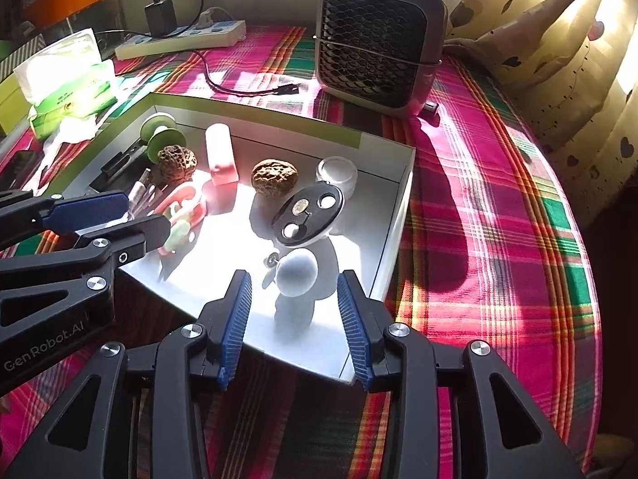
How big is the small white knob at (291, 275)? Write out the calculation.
Real size ≈ 2.3 cm
Opposite edges: (276, 284), (317, 262)
Size in the image = √((317 − 276)² + (284 − 262)²) = 47 px
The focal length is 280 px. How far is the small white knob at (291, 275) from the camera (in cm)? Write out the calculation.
Depth = focal length × real size / size in the image = 280 × 2.3 / 47 = 13.7 cm
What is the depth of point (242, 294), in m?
0.10
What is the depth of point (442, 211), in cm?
18.3
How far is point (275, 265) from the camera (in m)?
0.16
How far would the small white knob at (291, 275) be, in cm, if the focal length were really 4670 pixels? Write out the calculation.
Depth = focal length × real size / size in the image = 4670 × 2.3 / 47 = 228.5 cm
